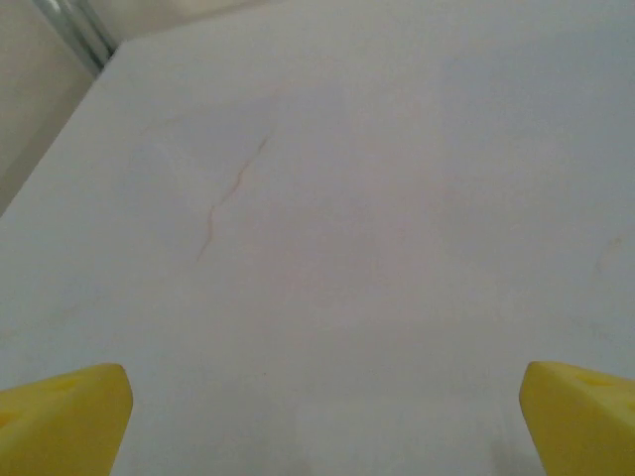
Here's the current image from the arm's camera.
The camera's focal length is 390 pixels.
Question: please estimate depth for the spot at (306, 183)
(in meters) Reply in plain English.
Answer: The spot at (306, 183) lies at roughly 0.22 metres from the camera.

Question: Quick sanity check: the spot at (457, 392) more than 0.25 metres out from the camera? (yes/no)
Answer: no

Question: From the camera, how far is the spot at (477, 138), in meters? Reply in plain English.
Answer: The distance from the camera to the spot at (477, 138) is 0.21 metres.

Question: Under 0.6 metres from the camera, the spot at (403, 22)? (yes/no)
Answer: yes

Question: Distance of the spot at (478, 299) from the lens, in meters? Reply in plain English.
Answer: The distance from the camera to the spot at (478, 299) is 0.15 metres.

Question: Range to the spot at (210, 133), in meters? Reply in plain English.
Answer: The z-distance from the camera to the spot at (210, 133) is 0.28 metres.

